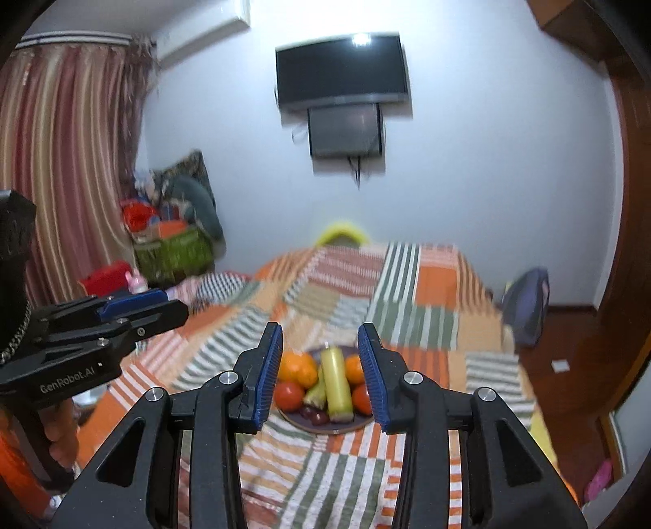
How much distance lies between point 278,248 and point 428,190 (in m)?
0.990

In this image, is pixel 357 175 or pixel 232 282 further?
pixel 357 175

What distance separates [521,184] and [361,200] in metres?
0.982

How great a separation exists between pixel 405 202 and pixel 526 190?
771 millimetres

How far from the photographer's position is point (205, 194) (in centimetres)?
151.8

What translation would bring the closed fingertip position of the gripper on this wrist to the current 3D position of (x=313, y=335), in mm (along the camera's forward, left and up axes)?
(389, 11, -102)

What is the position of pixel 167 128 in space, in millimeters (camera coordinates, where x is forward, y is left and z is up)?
(1490, 1184, 1114)

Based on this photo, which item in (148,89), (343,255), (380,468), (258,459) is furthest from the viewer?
(148,89)

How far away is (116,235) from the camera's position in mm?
1320

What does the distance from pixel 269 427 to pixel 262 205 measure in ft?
4.650

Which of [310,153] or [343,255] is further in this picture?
[310,153]

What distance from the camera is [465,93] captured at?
93.1 centimetres

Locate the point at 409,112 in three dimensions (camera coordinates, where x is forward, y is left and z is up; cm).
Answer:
(108.2, -48.9, 83.8)

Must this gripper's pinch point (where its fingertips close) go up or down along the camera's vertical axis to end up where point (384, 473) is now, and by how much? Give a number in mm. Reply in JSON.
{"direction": "down", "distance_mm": 208}

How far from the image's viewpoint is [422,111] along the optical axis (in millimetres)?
1059

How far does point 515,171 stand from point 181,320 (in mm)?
1591

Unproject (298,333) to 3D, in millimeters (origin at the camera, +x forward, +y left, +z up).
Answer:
(516, 41, -132)

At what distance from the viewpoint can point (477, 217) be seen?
47.00 inches

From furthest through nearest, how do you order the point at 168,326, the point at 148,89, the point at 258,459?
the point at 148,89
the point at 258,459
the point at 168,326

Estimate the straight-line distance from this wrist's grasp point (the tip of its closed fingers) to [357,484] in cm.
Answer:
23.8

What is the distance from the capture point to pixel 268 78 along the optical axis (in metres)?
1.192

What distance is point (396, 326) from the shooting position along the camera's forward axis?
527 mm

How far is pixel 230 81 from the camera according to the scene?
49.14 inches

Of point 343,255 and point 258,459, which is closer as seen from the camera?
point 258,459

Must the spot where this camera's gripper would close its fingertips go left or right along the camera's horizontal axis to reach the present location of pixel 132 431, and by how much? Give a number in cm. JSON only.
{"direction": "left", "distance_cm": 5.6}

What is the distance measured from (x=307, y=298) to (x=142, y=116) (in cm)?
220.5

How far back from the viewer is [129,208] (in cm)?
140.3
